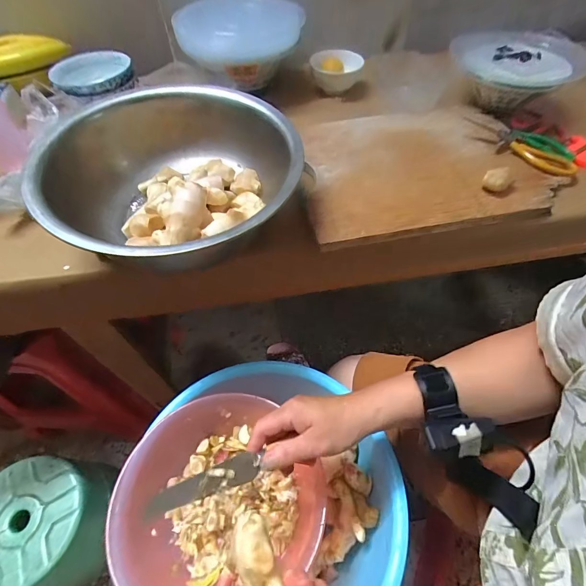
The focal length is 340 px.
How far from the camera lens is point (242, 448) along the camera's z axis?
511mm

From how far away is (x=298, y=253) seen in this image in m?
0.472

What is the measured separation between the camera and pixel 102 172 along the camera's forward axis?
47.2 cm

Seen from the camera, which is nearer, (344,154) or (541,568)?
(541,568)

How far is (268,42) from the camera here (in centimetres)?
60.3

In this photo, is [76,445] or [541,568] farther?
[76,445]

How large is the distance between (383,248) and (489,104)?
0.417 m

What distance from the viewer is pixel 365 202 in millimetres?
507

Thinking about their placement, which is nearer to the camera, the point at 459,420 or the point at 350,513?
the point at 459,420

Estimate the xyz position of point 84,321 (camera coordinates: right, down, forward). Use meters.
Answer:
(-0.332, 0.045, 0.542)

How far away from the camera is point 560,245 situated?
0.549 meters

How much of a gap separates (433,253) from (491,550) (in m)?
0.370

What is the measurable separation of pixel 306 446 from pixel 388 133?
1.809 feet

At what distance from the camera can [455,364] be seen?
37.2cm

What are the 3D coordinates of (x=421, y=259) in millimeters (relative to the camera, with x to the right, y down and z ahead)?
(200, -53, 533)

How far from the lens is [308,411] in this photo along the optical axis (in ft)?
1.159

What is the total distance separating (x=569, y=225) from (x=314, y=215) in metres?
0.398

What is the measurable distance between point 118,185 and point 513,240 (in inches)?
23.81

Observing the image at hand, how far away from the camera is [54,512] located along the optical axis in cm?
72.4

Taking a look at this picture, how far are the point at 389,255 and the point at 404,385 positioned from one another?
215 millimetres

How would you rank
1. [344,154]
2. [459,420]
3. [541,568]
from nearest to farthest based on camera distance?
1. [541,568]
2. [459,420]
3. [344,154]

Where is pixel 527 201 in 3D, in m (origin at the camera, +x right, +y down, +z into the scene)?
(0.351, -0.137, 0.512)

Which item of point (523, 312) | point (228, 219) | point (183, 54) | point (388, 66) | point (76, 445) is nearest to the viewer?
point (228, 219)
